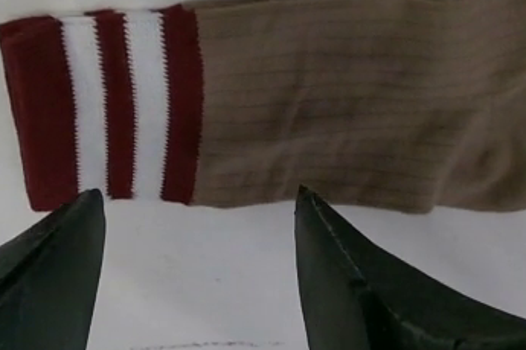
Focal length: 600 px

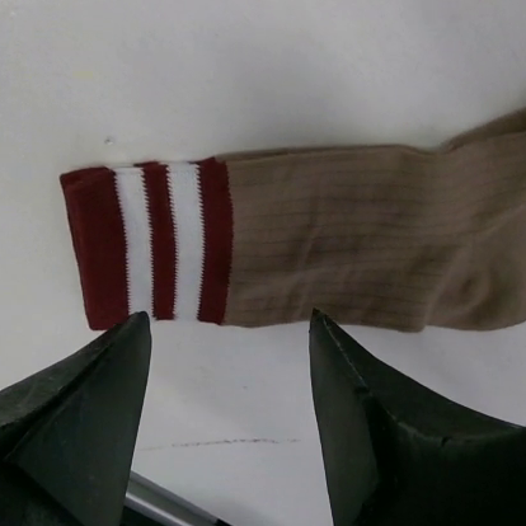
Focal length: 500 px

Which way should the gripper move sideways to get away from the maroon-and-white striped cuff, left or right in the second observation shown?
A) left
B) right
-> B)
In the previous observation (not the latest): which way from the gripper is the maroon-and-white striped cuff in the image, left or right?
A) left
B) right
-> A)
